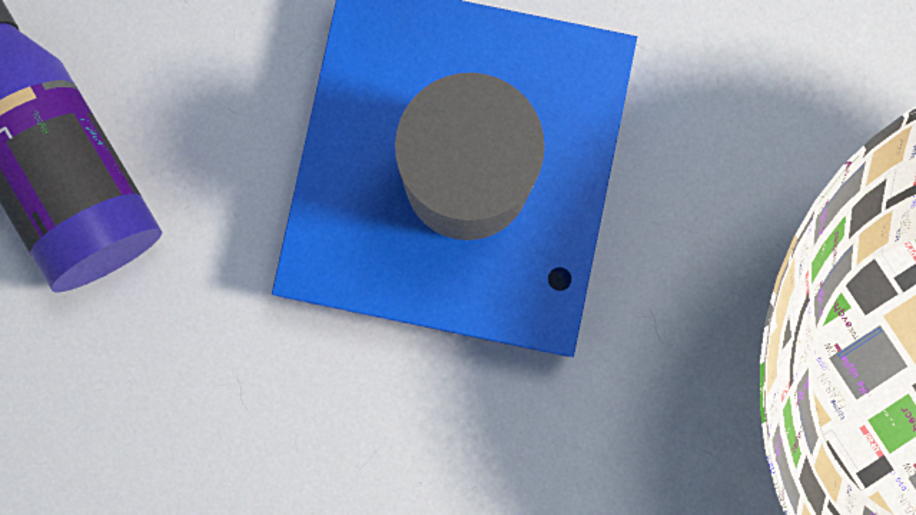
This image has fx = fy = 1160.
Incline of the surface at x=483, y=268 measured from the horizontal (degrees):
0
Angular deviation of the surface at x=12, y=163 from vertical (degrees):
71
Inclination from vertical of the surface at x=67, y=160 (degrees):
63
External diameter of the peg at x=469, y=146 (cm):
5
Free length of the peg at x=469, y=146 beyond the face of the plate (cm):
7
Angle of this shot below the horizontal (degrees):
86
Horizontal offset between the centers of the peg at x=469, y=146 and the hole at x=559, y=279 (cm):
5
